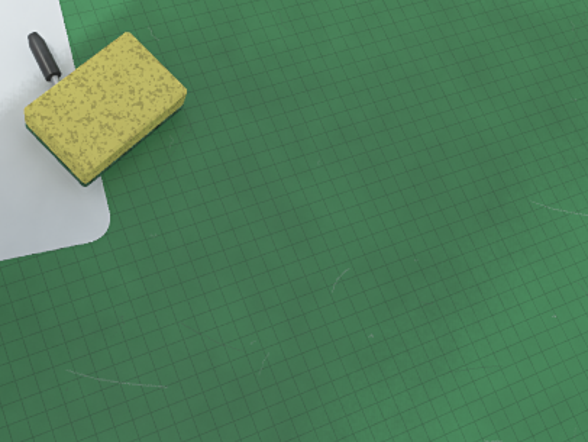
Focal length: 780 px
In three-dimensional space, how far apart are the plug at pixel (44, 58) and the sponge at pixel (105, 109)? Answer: 6.0 cm
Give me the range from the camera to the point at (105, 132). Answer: 47.9 cm
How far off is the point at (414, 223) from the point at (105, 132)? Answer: 22.2 cm
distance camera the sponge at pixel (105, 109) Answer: 48.4 cm
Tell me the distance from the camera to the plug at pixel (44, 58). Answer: 49.9 cm
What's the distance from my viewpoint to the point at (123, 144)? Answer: 48.2 cm
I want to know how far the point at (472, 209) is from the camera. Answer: 56.7 cm
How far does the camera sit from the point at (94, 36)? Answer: 52.8 cm
